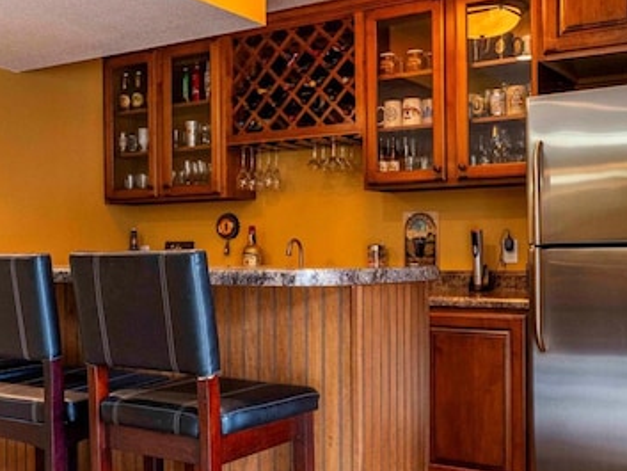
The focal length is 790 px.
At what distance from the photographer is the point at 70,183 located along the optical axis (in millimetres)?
4836

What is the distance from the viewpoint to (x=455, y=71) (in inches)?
148

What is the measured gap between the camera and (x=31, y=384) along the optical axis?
215 cm

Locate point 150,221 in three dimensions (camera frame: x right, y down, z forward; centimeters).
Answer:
(-105, -9, 497)

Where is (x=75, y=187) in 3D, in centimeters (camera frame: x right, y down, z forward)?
(-149, -30, 484)

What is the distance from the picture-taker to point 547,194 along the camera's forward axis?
3.10 meters

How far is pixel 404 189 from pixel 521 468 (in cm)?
144

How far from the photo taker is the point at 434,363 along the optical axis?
3.47 meters

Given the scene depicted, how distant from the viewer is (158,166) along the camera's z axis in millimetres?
4526

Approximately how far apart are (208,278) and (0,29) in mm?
2423

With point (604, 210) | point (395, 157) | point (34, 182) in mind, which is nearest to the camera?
point (604, 210)

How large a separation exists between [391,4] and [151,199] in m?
1.75

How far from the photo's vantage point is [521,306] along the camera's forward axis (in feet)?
10.9

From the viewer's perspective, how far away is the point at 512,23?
367 cm

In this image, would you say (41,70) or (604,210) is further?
(41,70)

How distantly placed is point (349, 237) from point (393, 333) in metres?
2.14

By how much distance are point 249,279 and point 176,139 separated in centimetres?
278

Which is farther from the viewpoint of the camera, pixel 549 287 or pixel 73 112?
pixel 73 112

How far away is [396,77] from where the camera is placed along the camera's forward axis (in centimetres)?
391

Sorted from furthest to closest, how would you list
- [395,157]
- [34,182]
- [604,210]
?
[34,182] > [395,157] > [604,210]

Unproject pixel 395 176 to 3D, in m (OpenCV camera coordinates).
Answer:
(0.39, -0.28, 3.90)

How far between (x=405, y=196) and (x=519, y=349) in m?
1.15

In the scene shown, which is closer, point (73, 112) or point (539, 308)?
point (539, 308)
